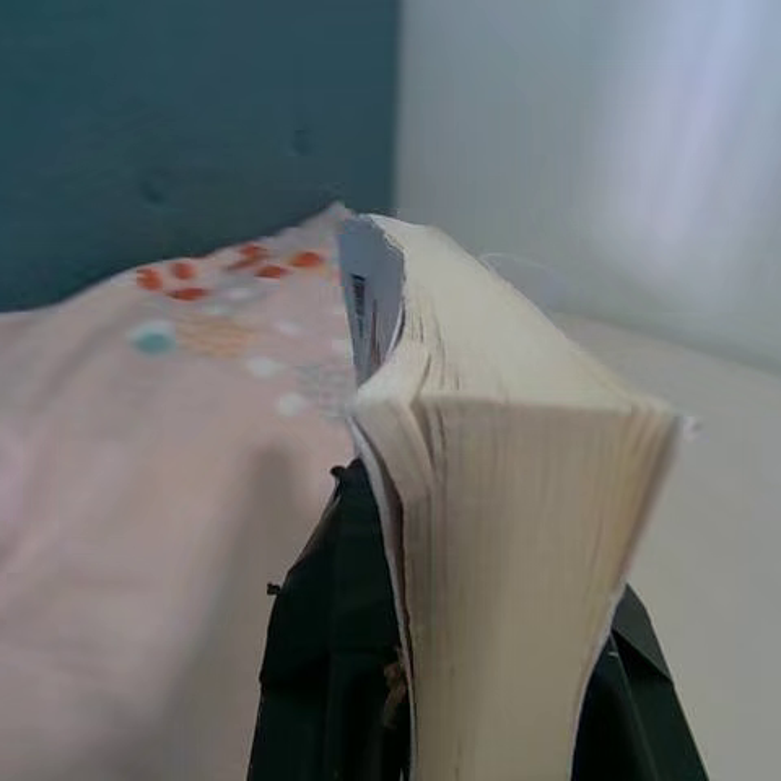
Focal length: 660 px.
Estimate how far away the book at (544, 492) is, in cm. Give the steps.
Physical span ≈ 2.6 cm
Opposite edges: (378, 503), (659, 486)
Span in the image = √((659 − 378)² + (503 − 486)²) = 282 px
Distance from the camera = focal length × physical span / span in the image = 660 × 2.6 / 282 = 6.1 cm
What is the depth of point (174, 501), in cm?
37.9
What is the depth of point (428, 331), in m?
0.076
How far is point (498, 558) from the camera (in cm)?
6.1
